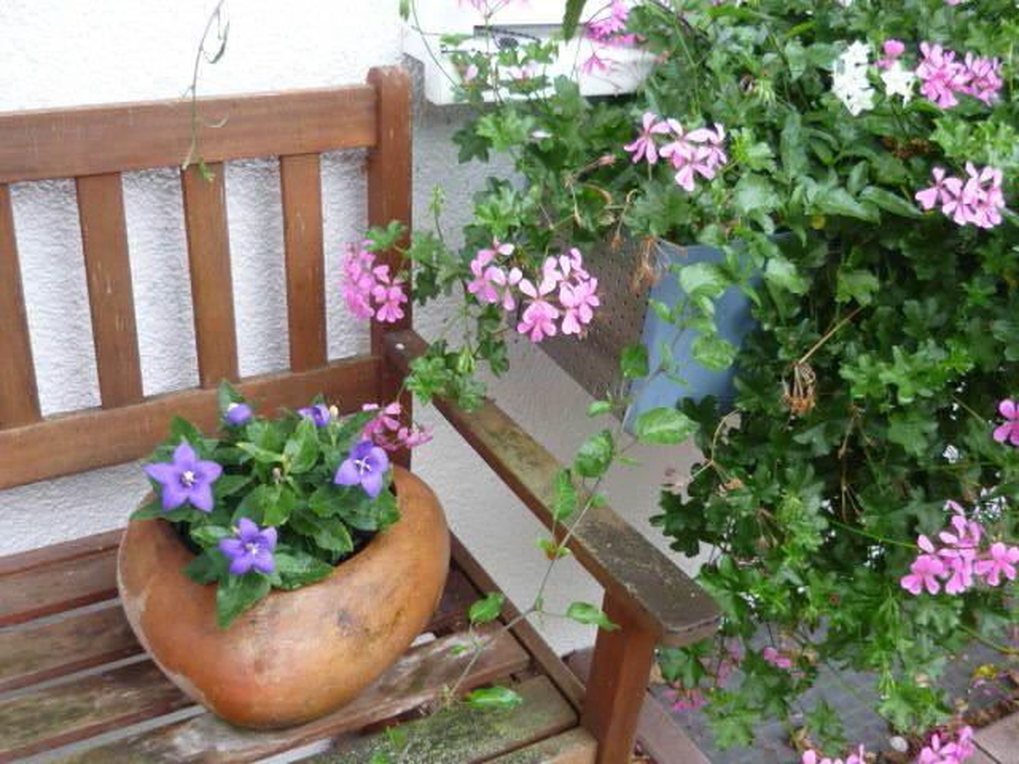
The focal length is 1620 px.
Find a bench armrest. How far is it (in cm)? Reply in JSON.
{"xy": [593, 535], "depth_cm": 139.9}
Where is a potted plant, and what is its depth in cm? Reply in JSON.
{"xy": [281, 559], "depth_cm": 131.0}
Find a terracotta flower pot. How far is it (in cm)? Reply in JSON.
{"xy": [293, 624], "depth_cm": 131.5}
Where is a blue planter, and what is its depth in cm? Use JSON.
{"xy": [683, 355], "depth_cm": 150.0}
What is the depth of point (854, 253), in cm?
145.1
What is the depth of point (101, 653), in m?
1.488
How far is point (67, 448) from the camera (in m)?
1.574
